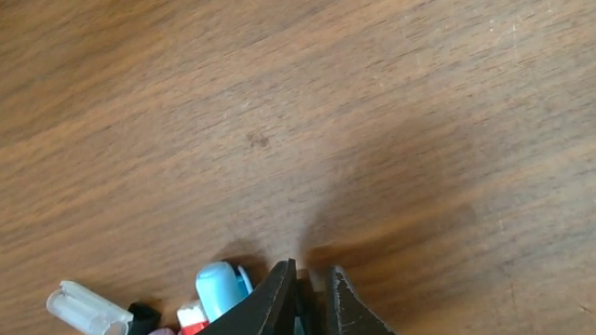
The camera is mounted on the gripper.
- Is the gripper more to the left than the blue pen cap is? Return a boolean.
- False
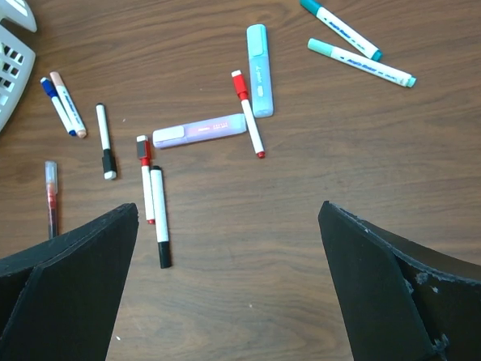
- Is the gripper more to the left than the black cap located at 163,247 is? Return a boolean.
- False
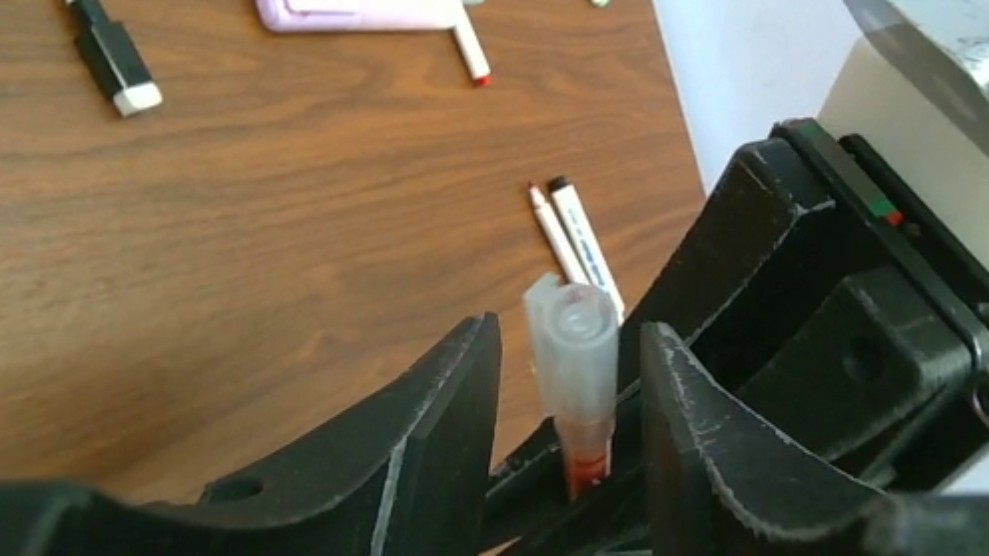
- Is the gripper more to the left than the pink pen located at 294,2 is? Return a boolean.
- False
